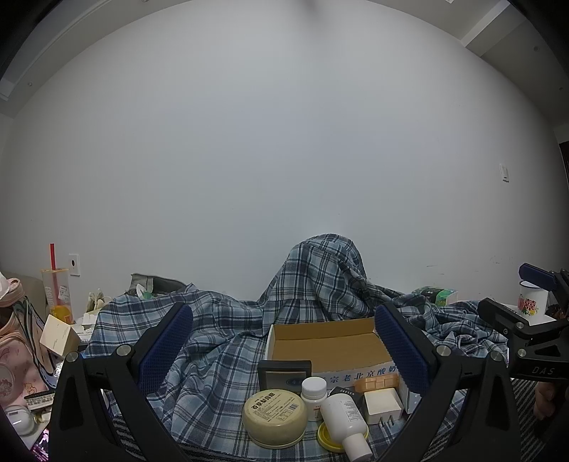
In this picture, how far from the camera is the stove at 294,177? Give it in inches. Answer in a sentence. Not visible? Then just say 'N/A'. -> N/A
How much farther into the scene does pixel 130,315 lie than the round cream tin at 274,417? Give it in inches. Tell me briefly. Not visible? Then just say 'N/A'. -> About 6.8 inches.
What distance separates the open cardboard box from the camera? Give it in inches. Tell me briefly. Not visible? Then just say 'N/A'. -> Looks like 16.2 inches.
